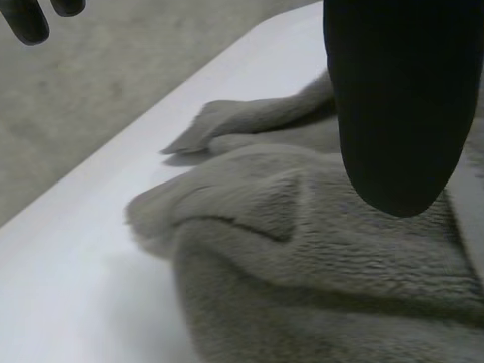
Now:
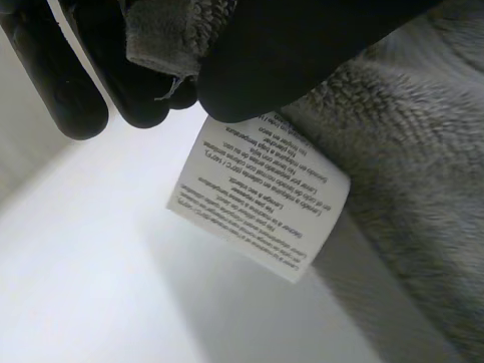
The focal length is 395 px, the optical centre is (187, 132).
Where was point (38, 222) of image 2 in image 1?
out of view
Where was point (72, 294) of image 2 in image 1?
out of view
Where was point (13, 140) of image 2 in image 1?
out of view
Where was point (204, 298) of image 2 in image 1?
out of view
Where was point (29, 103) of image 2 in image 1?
out of view
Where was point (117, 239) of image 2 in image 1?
out of view
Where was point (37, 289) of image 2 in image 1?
out of view
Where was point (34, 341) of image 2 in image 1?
out of view
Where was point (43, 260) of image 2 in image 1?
out of view
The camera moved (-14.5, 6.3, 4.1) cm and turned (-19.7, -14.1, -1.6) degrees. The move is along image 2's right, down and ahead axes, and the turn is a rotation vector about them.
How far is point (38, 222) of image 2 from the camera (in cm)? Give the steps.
Same point in image 1: out of view, so can't triangulate
Estimated depth ≈ 51.5 cm
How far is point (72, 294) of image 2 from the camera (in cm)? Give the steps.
Same point in image 1: out of view, so can't triangulate
Estimated depth ≈ 36.3 cm
